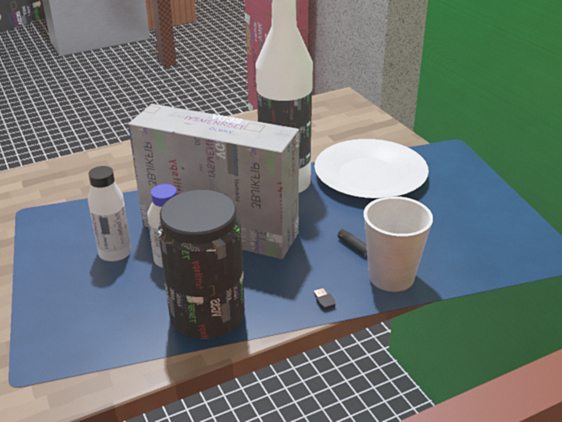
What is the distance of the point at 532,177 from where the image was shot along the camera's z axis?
119.6cm

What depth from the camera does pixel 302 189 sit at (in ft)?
3.352

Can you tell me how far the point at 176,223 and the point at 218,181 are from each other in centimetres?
16.7

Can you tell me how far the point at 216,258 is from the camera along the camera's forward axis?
712 millimetres

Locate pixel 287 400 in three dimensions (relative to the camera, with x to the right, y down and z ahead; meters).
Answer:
(0.015, 0.460, 1.704)

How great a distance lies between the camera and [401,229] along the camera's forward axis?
0.858 metres

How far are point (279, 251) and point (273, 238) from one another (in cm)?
2.1

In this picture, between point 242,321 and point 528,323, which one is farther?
point 528,323

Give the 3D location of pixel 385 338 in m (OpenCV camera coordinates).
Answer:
(0.276, 0.339, 1.874)

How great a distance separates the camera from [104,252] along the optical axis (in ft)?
2.906

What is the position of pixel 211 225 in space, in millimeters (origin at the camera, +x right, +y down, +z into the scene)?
(-70, 15, 702)

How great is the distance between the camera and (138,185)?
0.915 m

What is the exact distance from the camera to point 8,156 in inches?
105.64

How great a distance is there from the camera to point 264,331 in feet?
2.587

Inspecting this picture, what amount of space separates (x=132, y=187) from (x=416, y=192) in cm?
41.6

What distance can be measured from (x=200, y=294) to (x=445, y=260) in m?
0.332

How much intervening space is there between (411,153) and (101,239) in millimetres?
486

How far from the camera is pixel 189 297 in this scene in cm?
73.8

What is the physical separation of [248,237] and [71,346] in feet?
0.839
